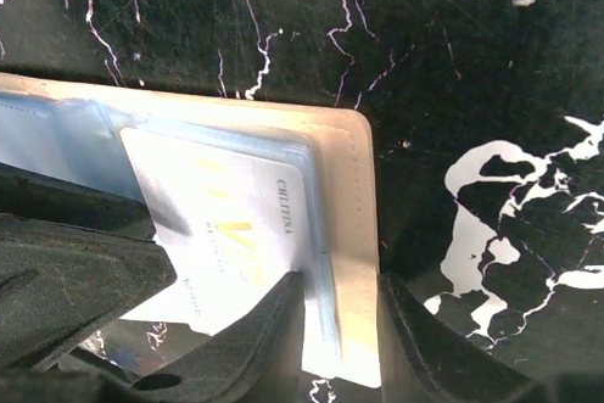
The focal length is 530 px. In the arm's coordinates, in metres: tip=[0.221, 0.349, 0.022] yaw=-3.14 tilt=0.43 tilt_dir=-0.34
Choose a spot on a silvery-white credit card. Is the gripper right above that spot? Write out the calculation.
Silvery-white credit card: pixel (228, 183)
Spot straight below the gripper: (340, 276)
Gap right in the picture ≈ -0.030 m
Gap up in the picture ≈ 0.027 m
Picture right, in the arm's axes = (cos(yaw), sin(yaw)) = (cos(-3.14), sin(-3.14)) = (-1.000, -0.002)
Picture up, in the arm's axes = (-sin(yaw), cos(yaw)) = (0.002, -1.000)
Move = gap right × picture right + gap up × picture up = -0.030 × (-1.000, -0.002) + 0.027 × (0.002, -1.000) = (0.030, -0.027) m
Goal = tip + move = (0.221, 0.349) + (0.030, -0.027) = (0.251, 0.322) m
Length of the move = √(0.030² + (-0.027)²) = 0.040 m
Lined up (within 0.02 m)? 0.040 ≥ 0.02, so no
